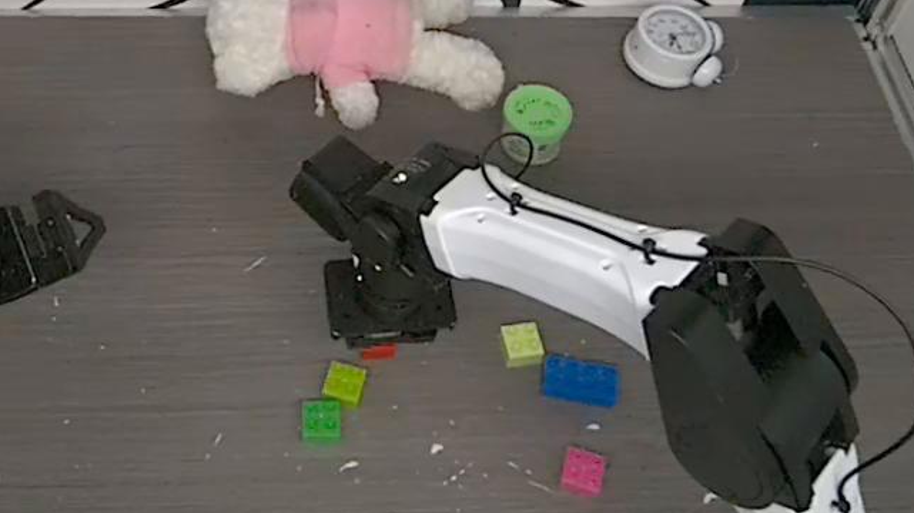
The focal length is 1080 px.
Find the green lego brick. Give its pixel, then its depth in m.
(322, 416), 0.909 m
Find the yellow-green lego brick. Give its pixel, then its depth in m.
(522, 342), 0.956 m
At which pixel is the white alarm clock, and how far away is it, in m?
(672, 43), 1.163 m
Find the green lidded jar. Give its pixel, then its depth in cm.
(539, 118), 107.7 cm
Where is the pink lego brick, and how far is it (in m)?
(586, 470), 0.880 m
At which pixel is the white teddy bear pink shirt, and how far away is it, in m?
(350, 23), 1.099 m
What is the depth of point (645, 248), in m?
0.595
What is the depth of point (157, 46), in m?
1.253
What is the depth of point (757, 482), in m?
0.553
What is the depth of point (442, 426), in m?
0.926
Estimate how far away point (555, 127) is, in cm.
107.9
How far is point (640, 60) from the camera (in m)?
1.167
